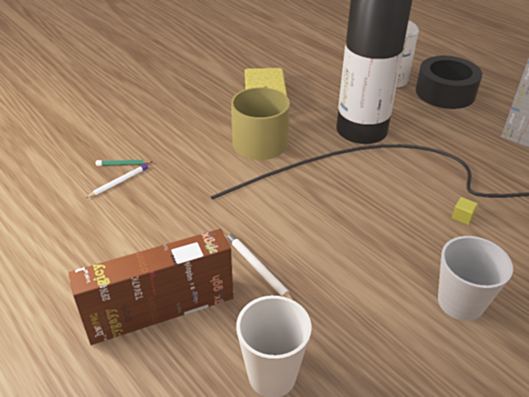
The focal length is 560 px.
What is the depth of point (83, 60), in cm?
113.7
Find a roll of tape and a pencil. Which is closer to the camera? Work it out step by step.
Roll of tape: at (448, 89), depth ~ 99.1 cm
Pencil: at (118, 180), depth ~ 84.9 cm
Compare the depths: 84.9 < 99.1
Closer to the camera: pencil
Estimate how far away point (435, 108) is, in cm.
101.5
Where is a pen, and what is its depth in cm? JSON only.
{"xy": [259, 266], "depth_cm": 72.0}
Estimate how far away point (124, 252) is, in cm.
74.9
